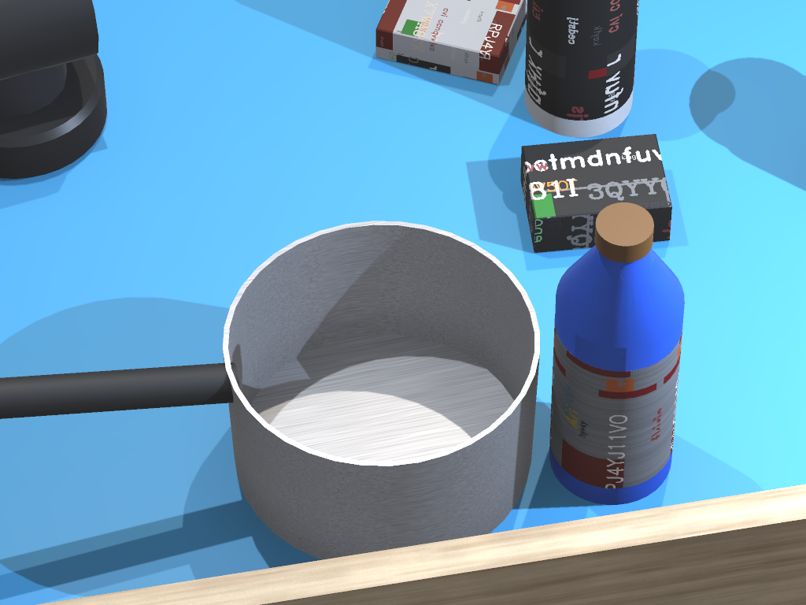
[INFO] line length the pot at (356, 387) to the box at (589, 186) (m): 0.19
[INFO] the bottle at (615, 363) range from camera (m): 1.96
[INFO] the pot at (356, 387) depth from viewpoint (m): 2.11
